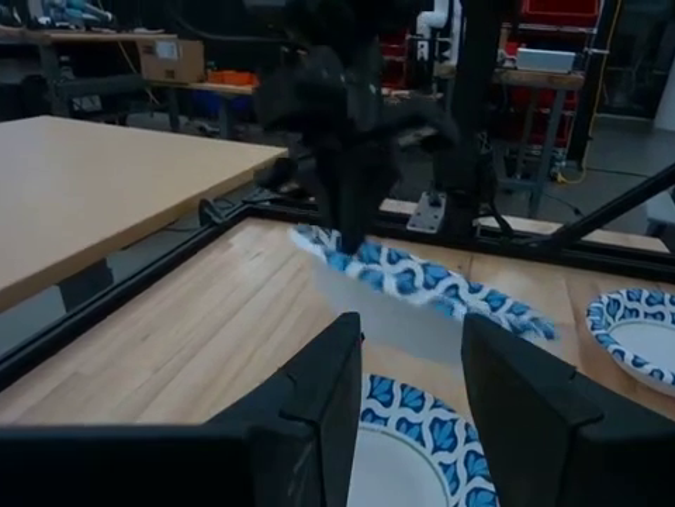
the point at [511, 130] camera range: 318.2 centimetres
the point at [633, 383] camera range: 43.4 centimetres
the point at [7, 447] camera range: 3.7 centimetres
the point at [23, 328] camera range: 52.7 centimetres
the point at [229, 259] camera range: 67.3 centimetres
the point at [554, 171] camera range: 330.5 centimetres
